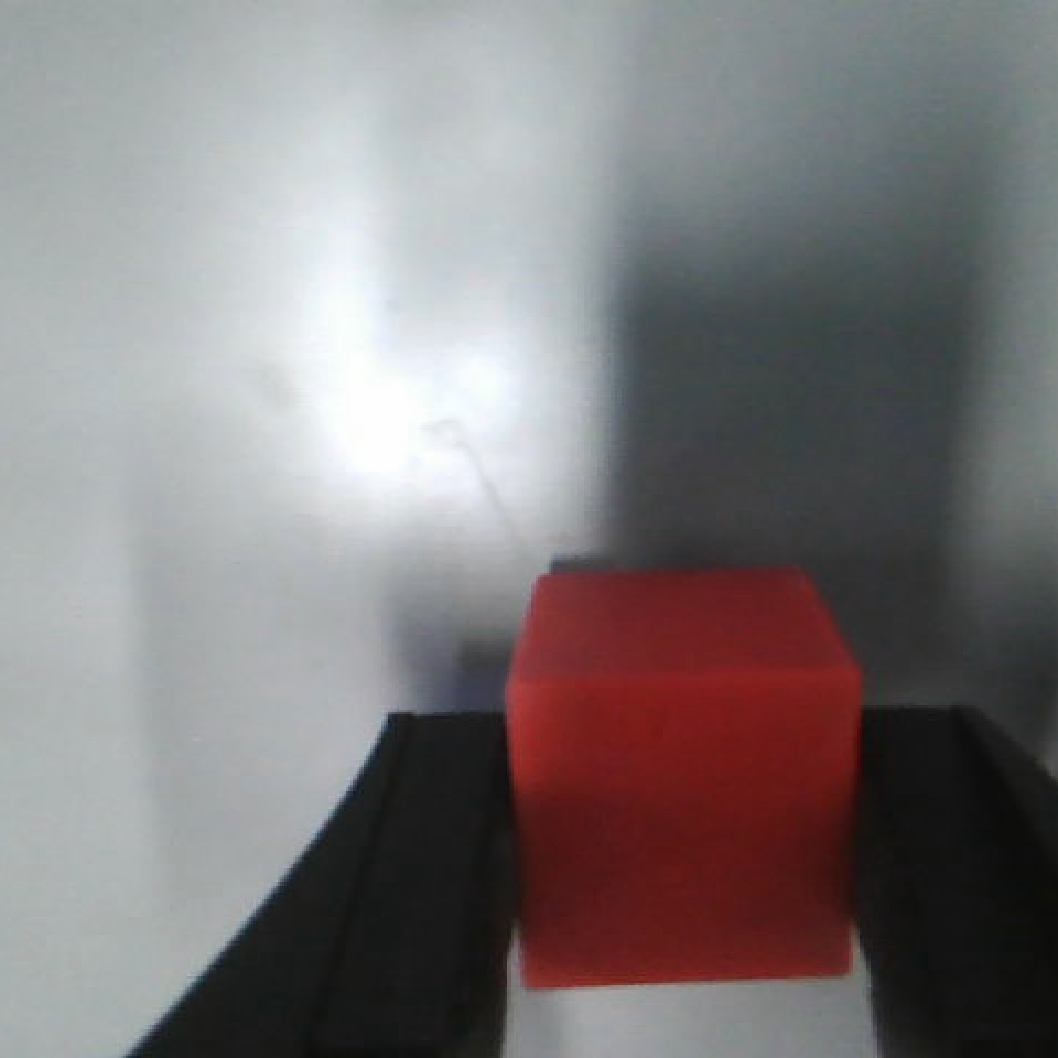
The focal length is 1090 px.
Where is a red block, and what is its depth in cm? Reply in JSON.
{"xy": [684, 717], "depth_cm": 11.0}
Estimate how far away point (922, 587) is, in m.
0.15
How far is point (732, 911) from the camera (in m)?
0.11
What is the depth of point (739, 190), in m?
0.13
